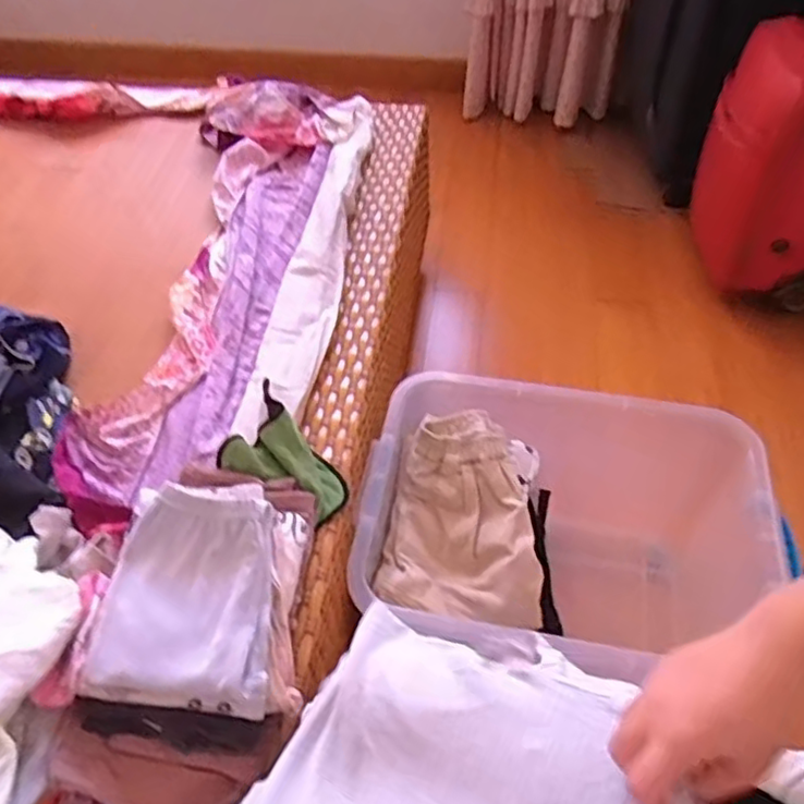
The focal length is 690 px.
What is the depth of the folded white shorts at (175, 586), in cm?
66.3
